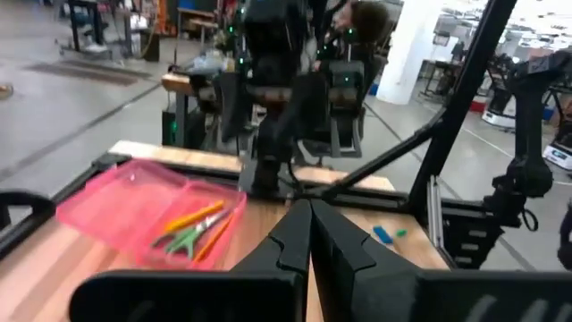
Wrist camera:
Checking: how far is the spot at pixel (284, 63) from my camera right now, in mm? about 318 mm
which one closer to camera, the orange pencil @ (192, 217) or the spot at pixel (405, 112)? the orange pencil @ (192, 217)
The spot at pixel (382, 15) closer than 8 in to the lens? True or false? false
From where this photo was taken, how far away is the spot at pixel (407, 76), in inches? about 193.1 in
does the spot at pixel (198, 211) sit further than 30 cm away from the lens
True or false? true
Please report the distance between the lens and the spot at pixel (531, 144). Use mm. about 647 mm
